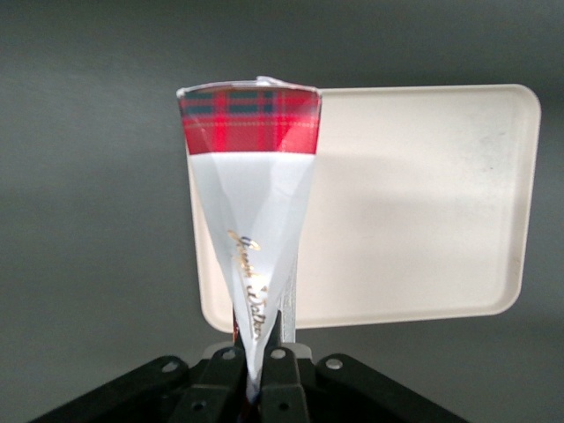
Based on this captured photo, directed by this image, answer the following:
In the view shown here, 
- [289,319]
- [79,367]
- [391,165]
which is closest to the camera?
[289,319]

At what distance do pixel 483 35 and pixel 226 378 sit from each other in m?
0.41

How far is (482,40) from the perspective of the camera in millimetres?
358

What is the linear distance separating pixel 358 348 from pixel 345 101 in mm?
293

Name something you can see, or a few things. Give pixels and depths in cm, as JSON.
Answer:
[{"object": "box", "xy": [256, 203], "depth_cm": 11.8}, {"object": "cream-white tray", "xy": [423, 203], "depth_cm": 38.9}]

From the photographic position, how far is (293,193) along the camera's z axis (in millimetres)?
120

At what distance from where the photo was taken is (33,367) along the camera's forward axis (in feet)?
1.32

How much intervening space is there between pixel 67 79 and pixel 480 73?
0.43 metres

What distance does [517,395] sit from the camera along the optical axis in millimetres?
450

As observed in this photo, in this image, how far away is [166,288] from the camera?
0.39 metres

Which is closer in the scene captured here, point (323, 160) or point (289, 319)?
point (289, 319)

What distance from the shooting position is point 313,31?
0.35 m

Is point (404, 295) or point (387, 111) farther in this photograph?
point (404, 295)

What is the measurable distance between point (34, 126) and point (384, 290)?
42.1 cm

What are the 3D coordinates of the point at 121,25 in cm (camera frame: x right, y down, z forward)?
(-16.1, -18.8, 33.5)

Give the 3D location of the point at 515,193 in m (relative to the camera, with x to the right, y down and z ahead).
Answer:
(0.266, -0.026, 0.391)

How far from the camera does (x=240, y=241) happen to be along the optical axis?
0.388ft

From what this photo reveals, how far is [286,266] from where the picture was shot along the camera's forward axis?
12.3 cm
